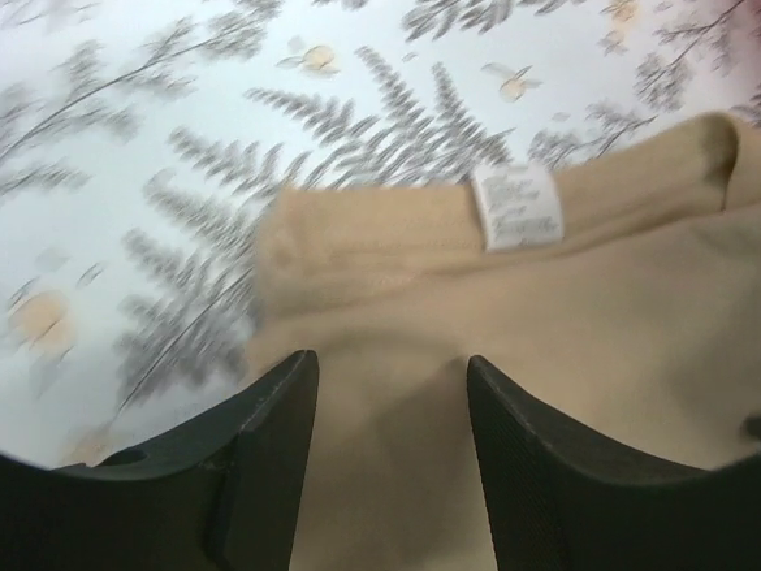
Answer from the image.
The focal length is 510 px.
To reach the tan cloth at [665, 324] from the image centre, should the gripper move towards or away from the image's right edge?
Towards
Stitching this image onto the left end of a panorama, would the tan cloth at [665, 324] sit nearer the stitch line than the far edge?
Yes
